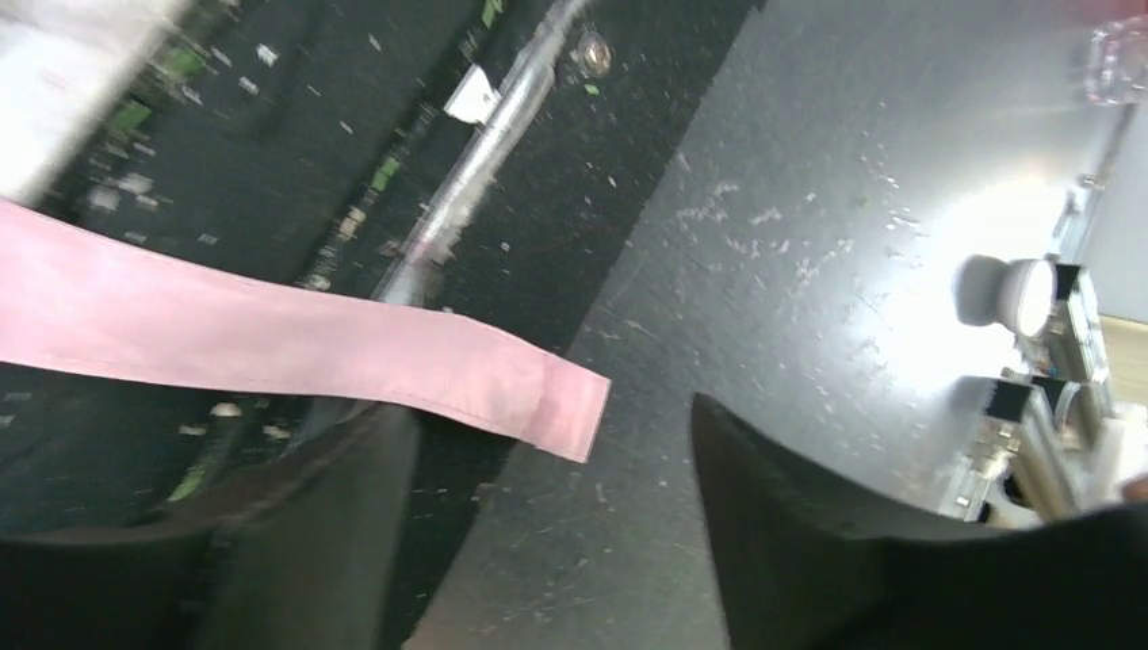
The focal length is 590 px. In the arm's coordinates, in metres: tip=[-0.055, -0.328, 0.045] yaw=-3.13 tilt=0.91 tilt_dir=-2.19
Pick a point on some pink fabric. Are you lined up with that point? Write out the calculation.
Pink fabric: pixel (117, 312)
Spot straight below the gripper: (488, 379)
Gap right in the image ≈ -0.086 m
Gap up in the image ≈ 0.028 m
Image right, in the arm's axes = (cos(yaw), sin(yaw)) = (cos(-3.13), sin(-3.13)) = (-1.000, -0.012)
Image up, in the arm's axes = (-sin(yaw), cos(yaw)) = (0.012, -1.000)
Move = gap right × image right + gap up × image up = -0.086 × (-1.000, -0.012) + 0.028 × (0.012, -1.000) = (0.086, -0.027) m
New position = tip + move = (-0.055, -0.328) + (0.086, -0.027) = (0.031, -0.355) m
Length of the move = √(0.086² + (-0.027)²) = 0.090 m
Lined up (within 0.02 m)? 0.090 ≥ 0.02, so no
